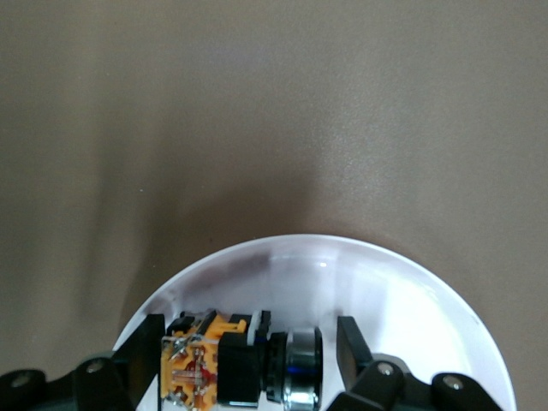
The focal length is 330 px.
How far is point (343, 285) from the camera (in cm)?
15.2
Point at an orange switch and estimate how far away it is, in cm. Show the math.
Location: (224, 368)
Edges: (161, 360), (322, 360)
Size in pixels = 322 - 161 = 161 px
Physical size ≈ 6.4 cm
Distance from the camera = focal length * physical size / size in pixels = 330 * 6.4 / 161 = 13.1 cm
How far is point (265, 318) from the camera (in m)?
0.15
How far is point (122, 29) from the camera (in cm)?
14.6
